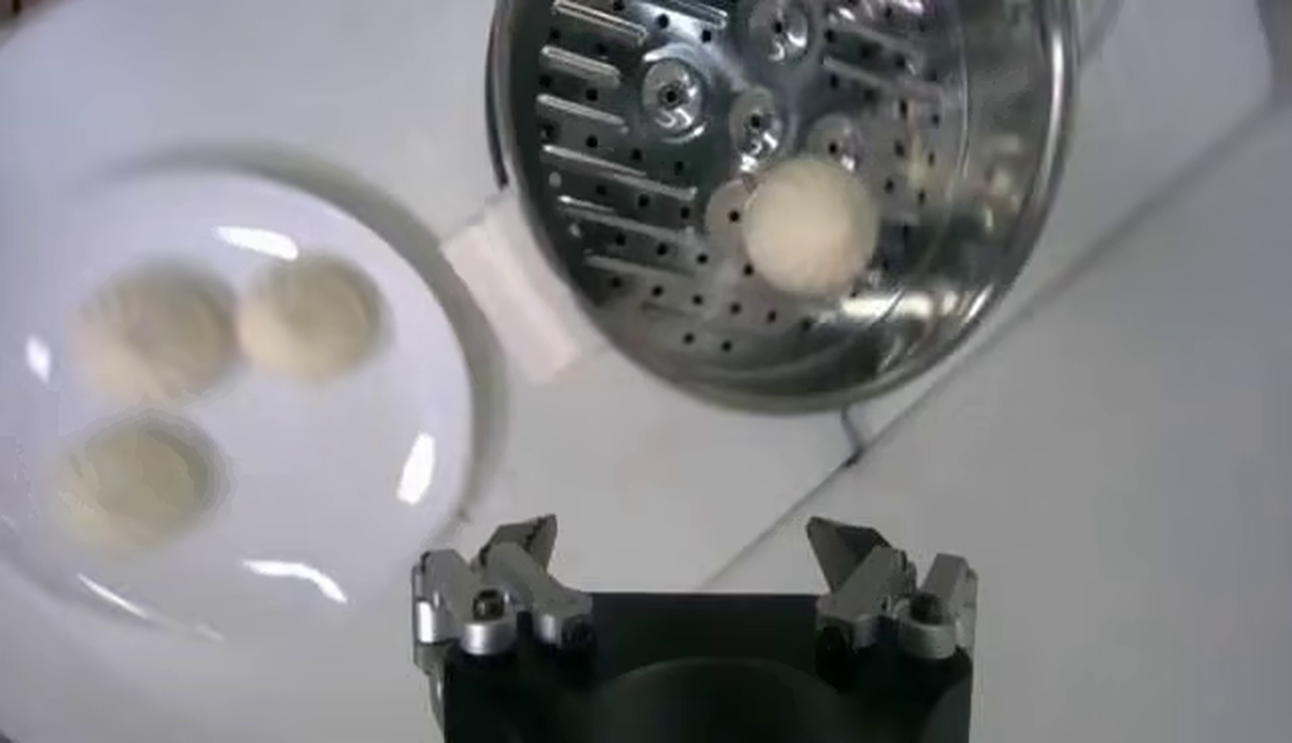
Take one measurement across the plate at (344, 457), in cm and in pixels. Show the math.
Actual size ≈ 32.7 cm
Edges: (236, 174), (236, 639)
Apparent size = 639 − 174 = 465 px
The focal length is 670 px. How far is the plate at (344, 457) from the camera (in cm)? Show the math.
Distance = focal length × actual size / apparent size = 670 × 32.7 / 465 = 47.1 cm
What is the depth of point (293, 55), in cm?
42.8
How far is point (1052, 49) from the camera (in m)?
0.347
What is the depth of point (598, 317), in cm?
30.5
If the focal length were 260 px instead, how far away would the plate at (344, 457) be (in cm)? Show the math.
Distance = focal length × actual size / apparent size = 260 × 32.7 / 465 = 18.3 cm
